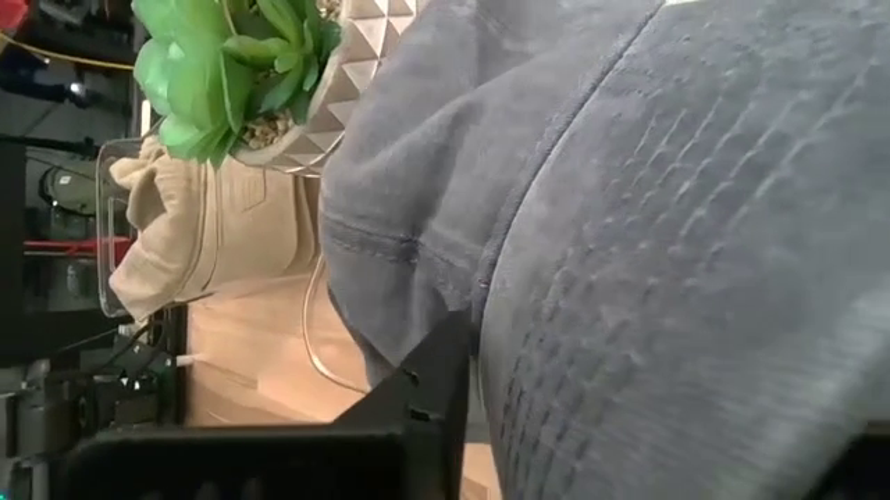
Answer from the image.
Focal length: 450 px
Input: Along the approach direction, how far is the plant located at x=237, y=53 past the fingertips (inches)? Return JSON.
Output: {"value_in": 4.2}
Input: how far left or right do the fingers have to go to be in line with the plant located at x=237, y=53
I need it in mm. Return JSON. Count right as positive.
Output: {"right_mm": -99}
